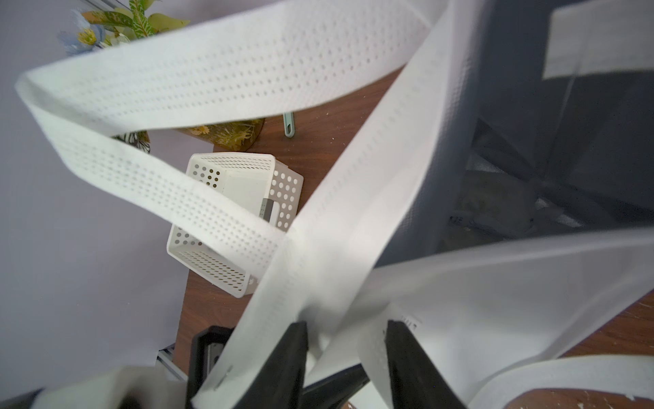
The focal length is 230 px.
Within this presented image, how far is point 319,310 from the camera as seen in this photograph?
92 millimetres

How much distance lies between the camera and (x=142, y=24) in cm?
32.1

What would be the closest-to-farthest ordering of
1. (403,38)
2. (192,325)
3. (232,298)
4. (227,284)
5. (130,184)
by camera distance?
(403,38) < (130,184) < (227,284) < (232,298) < (192,325)

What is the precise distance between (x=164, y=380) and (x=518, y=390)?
30.2 cm

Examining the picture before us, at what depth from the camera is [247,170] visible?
20.30 inches

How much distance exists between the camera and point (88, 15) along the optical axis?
11.71 inches

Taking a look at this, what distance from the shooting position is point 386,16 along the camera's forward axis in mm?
61

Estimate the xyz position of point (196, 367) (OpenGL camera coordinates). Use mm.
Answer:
(-80, -87, -131)

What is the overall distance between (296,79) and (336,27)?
0.017m

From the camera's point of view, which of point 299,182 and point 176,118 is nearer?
point 176,118

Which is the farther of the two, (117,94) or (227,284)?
(227,284)

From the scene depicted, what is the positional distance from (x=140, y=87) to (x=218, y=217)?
4.8 cm

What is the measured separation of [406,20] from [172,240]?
602mm

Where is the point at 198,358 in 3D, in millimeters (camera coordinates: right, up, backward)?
(-82, -84, -135)

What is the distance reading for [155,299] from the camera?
23.76 inches

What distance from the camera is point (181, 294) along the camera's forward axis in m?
0.651

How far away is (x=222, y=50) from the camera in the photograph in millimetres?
68
